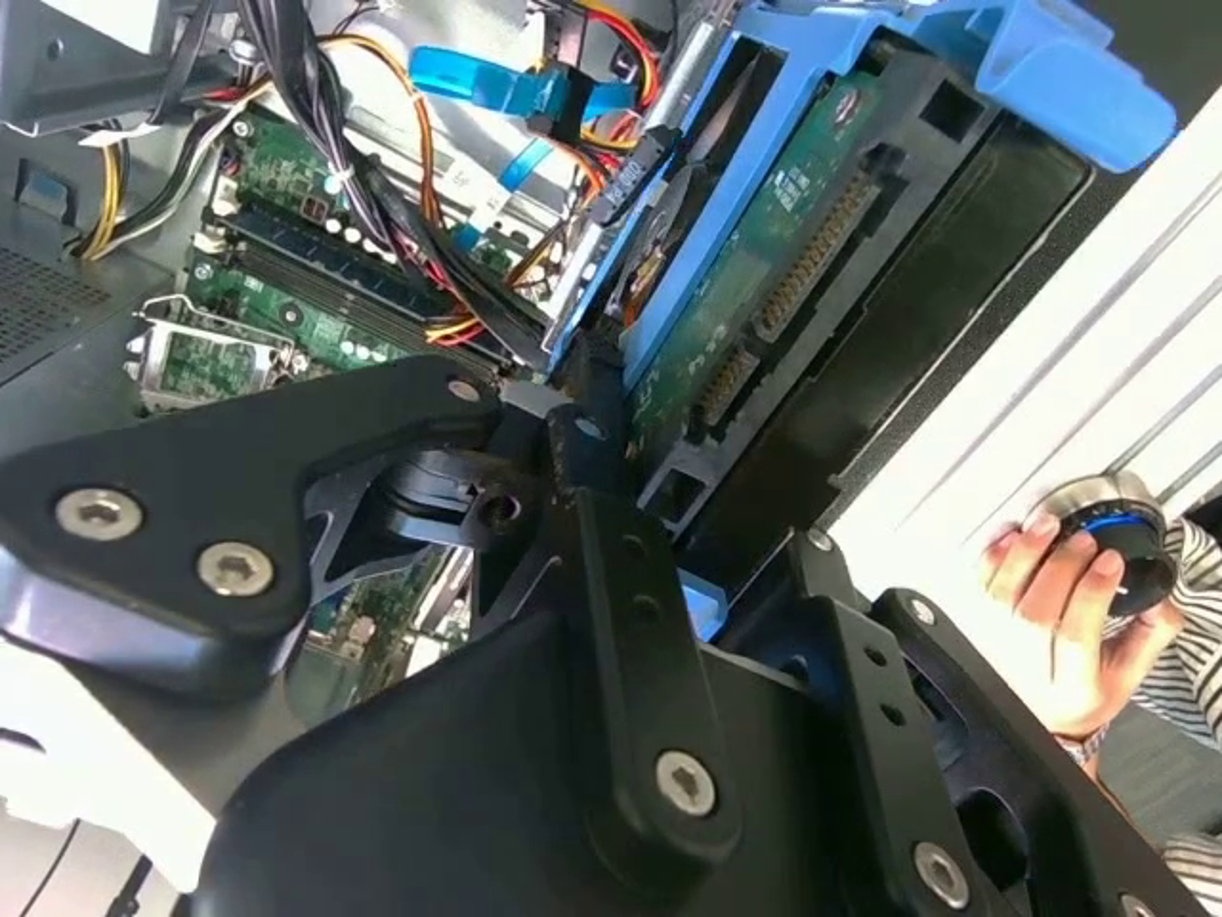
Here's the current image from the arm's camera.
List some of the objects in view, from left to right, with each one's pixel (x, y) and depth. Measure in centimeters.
- green motherboard: [279, 167]; 32.9 cm
- green motherboard: [327, 339]; 37.1 cm
- green motherboard: [359, 642]; 44.2 cm
- green motherboard: [760, 276]; 11.2 cm

